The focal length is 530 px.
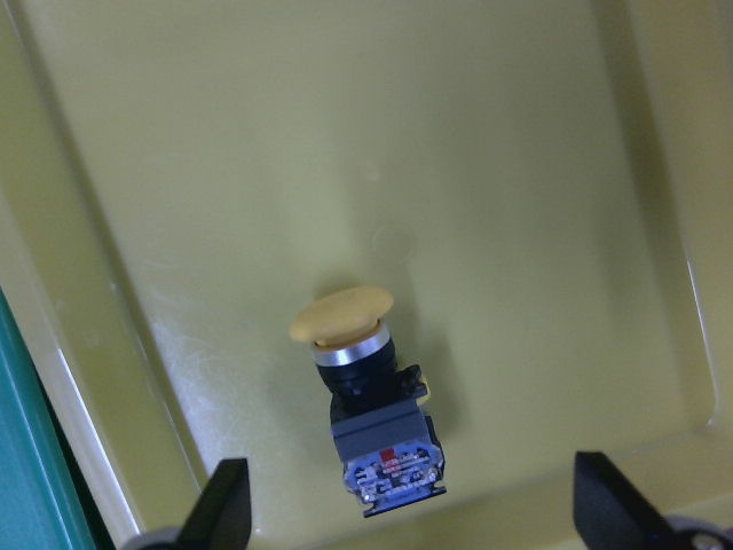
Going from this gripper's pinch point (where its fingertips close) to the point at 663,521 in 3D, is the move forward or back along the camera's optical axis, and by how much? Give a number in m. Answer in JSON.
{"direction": "back", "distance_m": 0.049}

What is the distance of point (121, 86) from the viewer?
19.7cm

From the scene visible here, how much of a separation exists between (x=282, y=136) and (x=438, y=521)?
16.7 cm

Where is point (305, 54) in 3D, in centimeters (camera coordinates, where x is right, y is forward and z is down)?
(-2.3, 19.6, -8.1)

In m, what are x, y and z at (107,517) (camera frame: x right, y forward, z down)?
(-0.095, 0.193, 0.088)

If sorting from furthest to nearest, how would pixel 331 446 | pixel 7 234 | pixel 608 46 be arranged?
pixel 331 446 > pixel 608 46 > pixel 7 234

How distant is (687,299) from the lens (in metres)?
0.21

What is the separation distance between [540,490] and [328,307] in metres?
0.12

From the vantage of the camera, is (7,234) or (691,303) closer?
(7,234)

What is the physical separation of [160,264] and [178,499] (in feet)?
0.30

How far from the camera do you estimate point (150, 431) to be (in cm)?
20.5

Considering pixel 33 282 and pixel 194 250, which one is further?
pixel 194 250

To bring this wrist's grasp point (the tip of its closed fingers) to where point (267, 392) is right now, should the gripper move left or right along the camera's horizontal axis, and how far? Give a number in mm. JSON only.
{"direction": "left", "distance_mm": 53}

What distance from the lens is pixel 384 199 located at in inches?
8.05

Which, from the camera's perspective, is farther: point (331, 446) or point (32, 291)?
point (331, 446)

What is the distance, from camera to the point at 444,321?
212 millimetres

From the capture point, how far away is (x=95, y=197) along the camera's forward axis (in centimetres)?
20.3

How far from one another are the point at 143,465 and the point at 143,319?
0.181 feet

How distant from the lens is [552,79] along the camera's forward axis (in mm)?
198

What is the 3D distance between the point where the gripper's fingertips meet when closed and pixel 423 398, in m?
0.03

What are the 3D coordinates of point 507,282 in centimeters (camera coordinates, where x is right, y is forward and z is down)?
(5.5, 21.0, 0.3)

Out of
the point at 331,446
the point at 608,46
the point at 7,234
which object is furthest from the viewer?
the point at 331,446

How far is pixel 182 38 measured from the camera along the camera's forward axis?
0.19m

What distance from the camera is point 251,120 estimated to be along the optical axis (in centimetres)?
19.9

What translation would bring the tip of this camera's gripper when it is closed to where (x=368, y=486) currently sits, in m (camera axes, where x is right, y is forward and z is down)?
(-0.012, 0.032, 0.019)

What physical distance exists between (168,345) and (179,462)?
0.05 meters

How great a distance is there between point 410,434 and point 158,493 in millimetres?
99
